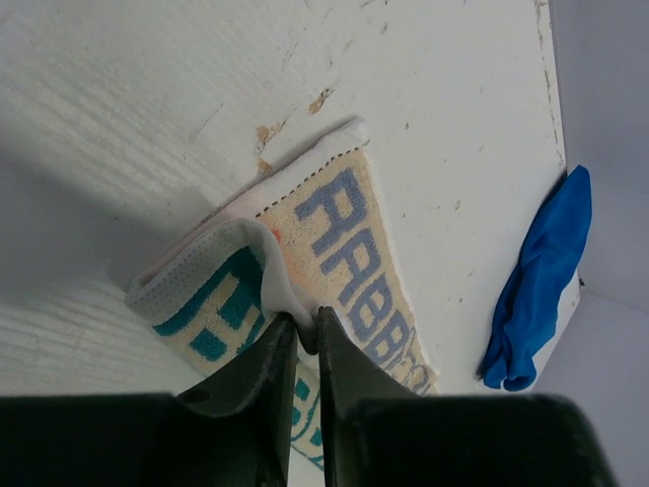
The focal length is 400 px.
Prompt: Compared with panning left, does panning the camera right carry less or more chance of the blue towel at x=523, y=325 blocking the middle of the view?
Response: more

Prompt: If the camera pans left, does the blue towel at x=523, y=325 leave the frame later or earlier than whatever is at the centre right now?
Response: earlier

